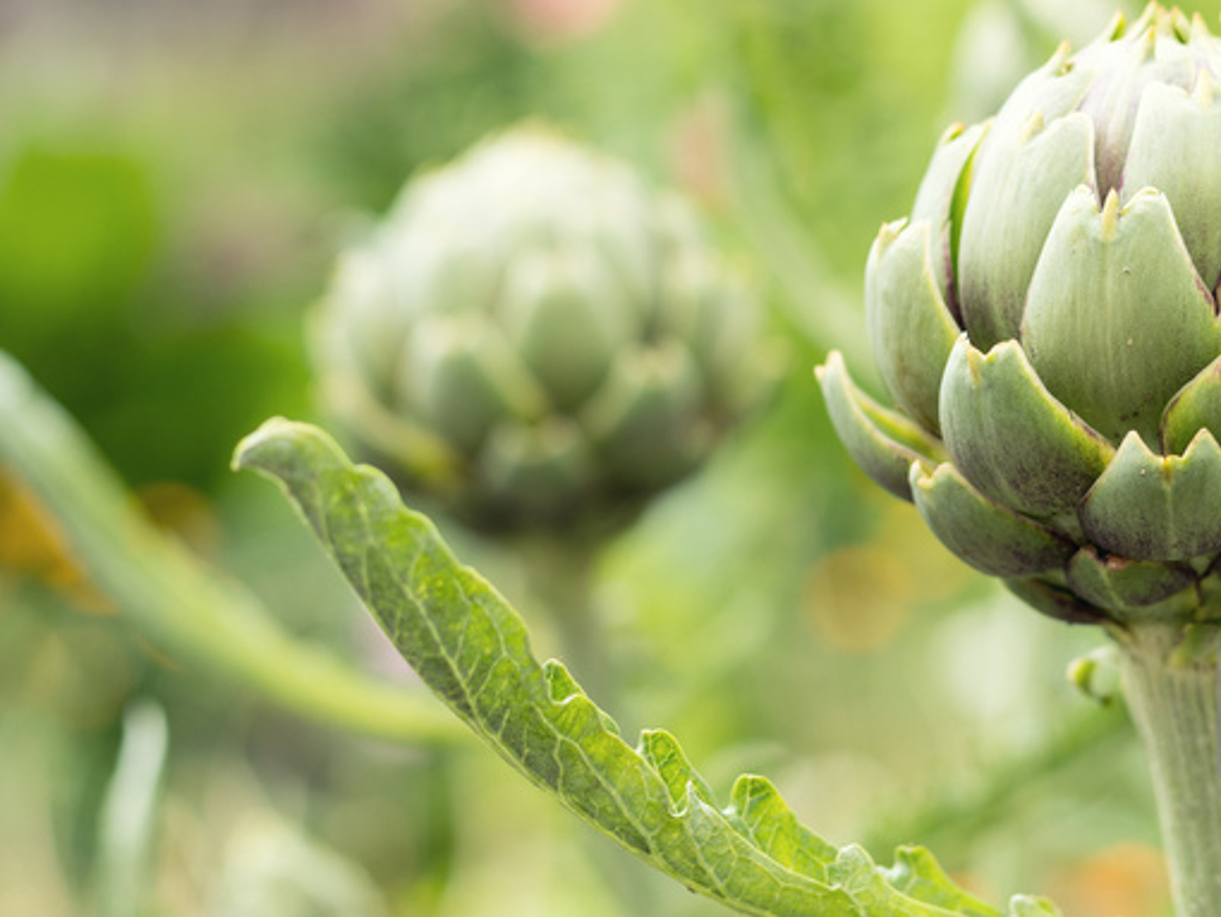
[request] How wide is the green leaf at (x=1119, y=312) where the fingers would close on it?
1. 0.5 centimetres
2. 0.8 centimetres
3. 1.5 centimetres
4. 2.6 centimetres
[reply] 4. 2.6 centimetres
